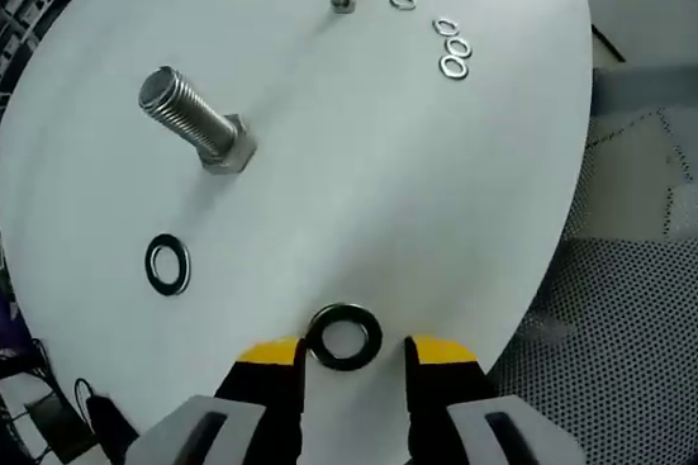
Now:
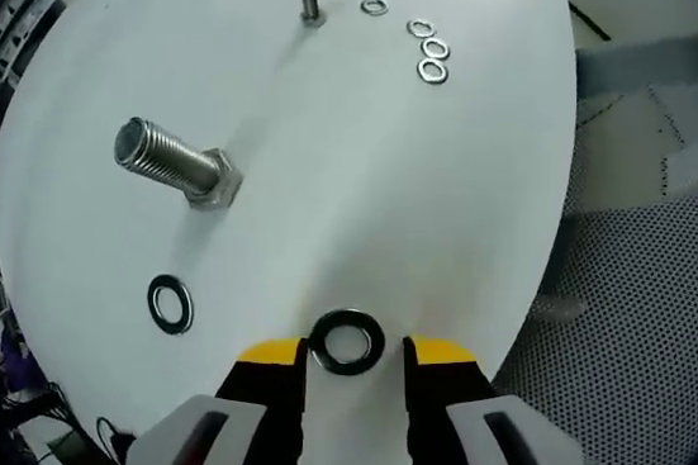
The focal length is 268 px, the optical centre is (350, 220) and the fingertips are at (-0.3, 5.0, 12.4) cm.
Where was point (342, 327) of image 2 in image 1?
[340, 322]
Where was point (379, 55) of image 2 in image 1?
[403, 47]
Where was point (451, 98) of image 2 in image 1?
[470, 96]
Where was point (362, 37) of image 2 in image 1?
[389, 28]
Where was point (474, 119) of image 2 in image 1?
[489, 119]
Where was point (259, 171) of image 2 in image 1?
[273, 144]
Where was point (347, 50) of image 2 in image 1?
[373, 38]
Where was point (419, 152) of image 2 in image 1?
[434, 143]
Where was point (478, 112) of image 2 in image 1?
[494, 112]
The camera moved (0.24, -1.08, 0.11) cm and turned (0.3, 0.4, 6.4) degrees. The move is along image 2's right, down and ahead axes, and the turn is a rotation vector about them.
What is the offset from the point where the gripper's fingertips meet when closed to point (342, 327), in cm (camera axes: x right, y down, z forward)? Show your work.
Same point in image 1: (340, 322)
Lens distortion: too large to triangulate
Estimated depth: about 12.4 cm
Right of the camera: about -0.4 cm
Down from the camera: about 5.2 cm
Offset = (right, down, depth) - fingertips = (-0.4, 5.2, 12.4) - (-0.3, 5.0, 12.4) = (-0.1, 0.2, 0.0) cm
Between the fingers? yes
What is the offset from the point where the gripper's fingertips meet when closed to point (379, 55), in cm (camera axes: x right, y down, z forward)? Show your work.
Same point in image 1: (403, 47)
Lens distortion: too large to triangulate
Estimated depth: about 13.8 cm
Right of the camera: about 1.7 cm
Down from the camera: about -9.9 cm
Offset = (right, down, depth) - fingertips = (1.7, -9.9, 13.8) - (-0.3, 5.0, 12.4) = (2.0, -14.9, 1.4) cm
Between the fingers? no
